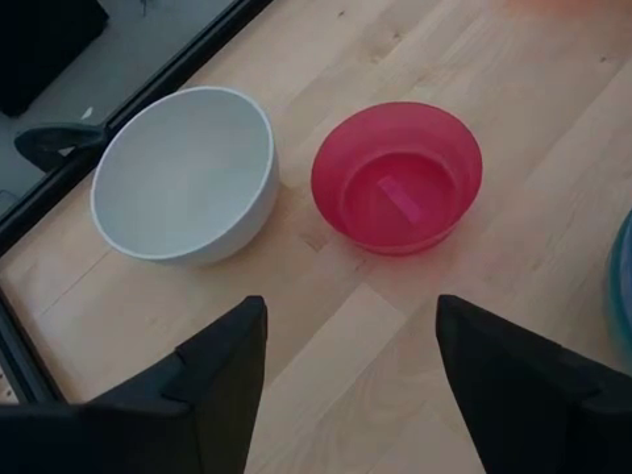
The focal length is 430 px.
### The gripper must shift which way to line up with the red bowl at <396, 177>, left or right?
From what I can see, right.

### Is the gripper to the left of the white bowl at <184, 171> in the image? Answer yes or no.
no

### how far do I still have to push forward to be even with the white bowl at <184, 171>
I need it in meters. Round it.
Approx. 0.29 meters.

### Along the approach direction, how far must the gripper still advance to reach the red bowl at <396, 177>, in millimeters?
Roughly 244 millimeters.

